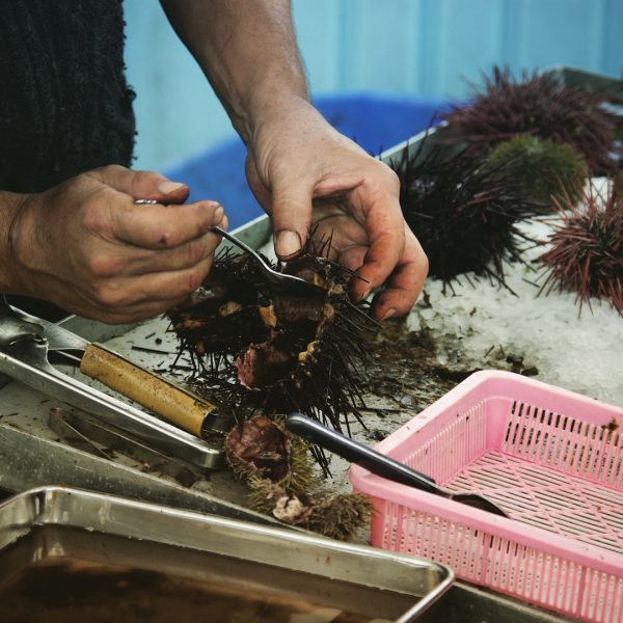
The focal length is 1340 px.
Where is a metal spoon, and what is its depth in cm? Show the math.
Location: (379, 461)
Edges: (286, 420), (506, 515)
Size in the image = sqrt((506 - 286)**2 + (515 - 420)**2) = 240 px
Actual size ~ 15.5 cm
Depth = focal length * actual size / size in the image = 1340 * 15.5 / 240 = 86.5 cm
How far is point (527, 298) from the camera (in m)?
1.276
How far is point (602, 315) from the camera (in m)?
1.216
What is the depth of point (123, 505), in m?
0.872
